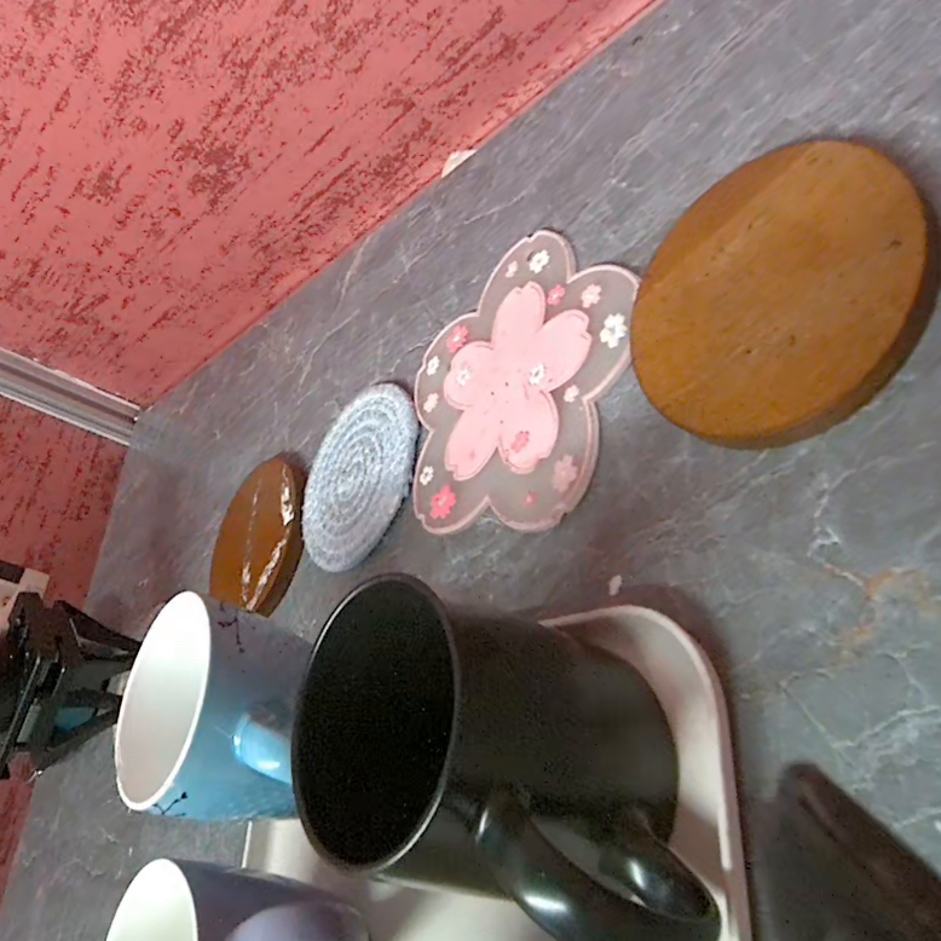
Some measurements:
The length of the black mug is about 12.2 cm.
